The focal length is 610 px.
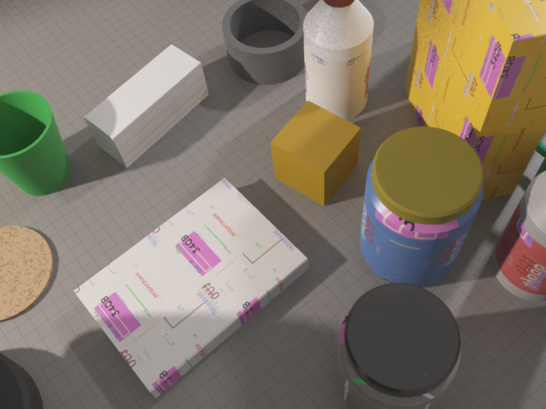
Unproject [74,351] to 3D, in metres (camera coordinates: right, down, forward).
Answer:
(-0.174, 0.129, 0.534)

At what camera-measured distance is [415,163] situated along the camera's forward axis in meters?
0.456

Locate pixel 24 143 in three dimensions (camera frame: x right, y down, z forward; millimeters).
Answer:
(-255, -63, 625)

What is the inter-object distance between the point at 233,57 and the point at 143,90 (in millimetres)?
108

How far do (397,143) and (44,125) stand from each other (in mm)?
356

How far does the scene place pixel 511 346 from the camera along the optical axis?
1.669ft

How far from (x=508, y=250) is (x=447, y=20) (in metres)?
0.195

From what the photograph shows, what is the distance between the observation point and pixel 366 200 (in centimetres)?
48.1

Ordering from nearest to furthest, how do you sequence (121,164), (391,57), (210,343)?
(210,343) < (121,164) < (391,57)

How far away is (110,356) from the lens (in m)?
0.529

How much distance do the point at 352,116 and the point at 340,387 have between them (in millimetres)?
286

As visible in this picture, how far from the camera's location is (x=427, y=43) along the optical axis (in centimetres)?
55.7

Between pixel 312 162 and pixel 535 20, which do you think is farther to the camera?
pixel 312 162

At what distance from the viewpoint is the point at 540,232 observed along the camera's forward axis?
0.447 meters

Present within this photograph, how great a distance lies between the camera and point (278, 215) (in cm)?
58.8

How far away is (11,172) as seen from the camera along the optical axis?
1.866 ft

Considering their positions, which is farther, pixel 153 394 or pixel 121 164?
pixel 121 164
